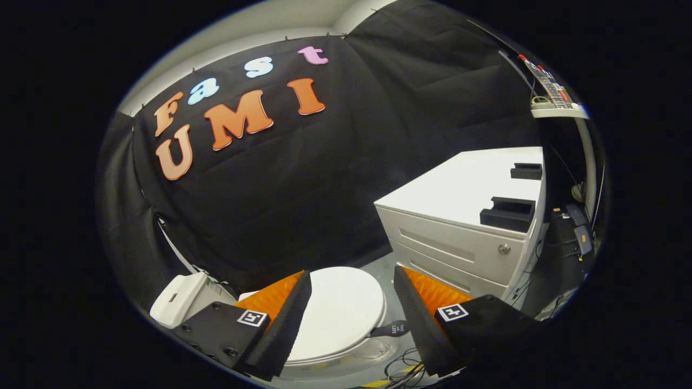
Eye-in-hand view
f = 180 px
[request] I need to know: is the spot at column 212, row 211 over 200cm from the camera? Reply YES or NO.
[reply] NO
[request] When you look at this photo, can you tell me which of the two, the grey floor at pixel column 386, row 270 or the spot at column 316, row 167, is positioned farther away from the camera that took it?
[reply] the grey floor at pixel column 386, row 270
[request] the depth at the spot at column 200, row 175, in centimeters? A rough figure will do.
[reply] approx. 80cm
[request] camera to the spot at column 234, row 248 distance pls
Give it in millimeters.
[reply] approx. 1012mm
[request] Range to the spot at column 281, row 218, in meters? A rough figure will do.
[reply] approx. 1.06m
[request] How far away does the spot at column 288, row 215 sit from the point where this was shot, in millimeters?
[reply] approx. 1067mm
